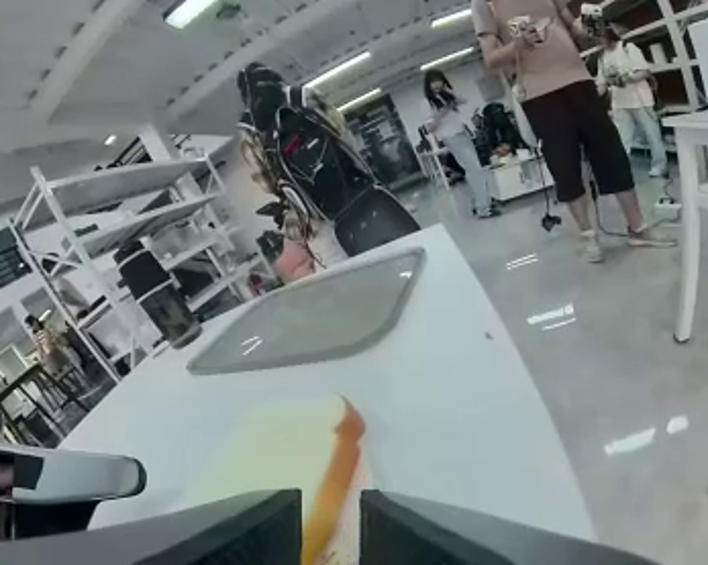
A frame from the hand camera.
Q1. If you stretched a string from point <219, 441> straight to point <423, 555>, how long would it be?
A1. Close to 24.0 cm.

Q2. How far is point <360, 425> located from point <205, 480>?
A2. I get 10.4 cm.

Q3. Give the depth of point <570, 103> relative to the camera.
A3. I'd estimate 140.9 cm.

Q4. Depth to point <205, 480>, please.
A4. I'd say 15.1 cm.

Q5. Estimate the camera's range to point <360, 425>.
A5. About 16.7 cm.

